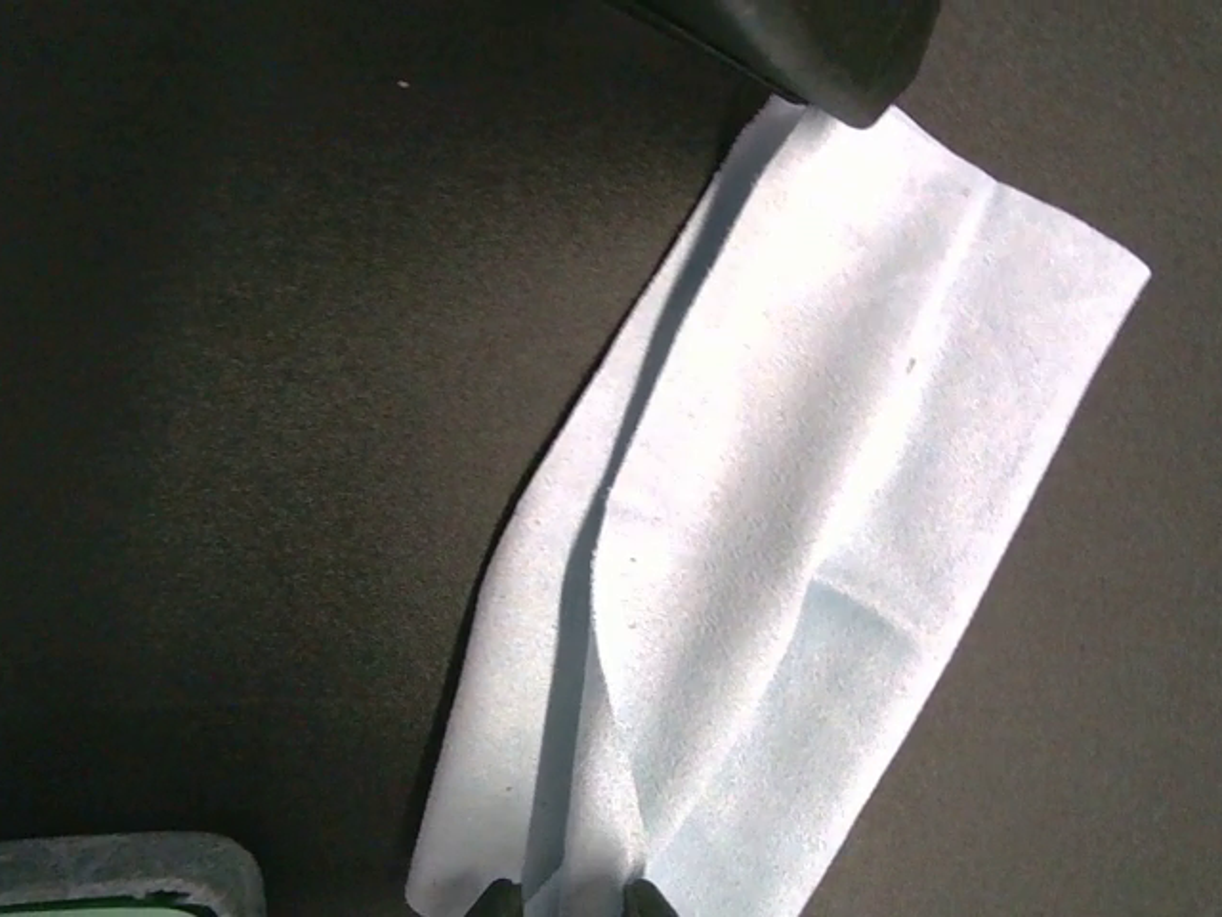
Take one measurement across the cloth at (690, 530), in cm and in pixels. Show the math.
True size ≈ 6.8 cm
Opposite edges: (548, 449), (942, 673)
Size in the image = √((942 − 548)² + (673 − 449)²) = 453 px
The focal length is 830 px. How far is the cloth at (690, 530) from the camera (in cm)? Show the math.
Depth = focal length × true size ÷ size in the image = 830 × 6.8 ÷ 453 = 12.5 cm
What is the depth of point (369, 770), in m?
0.114
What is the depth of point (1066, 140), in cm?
13.2
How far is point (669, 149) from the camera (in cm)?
12.0
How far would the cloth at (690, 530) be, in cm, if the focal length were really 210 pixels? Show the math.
Depth = focal length × true size ÷ size in the image = 210 × 6.8 ÷ 453 = 3.2 cm
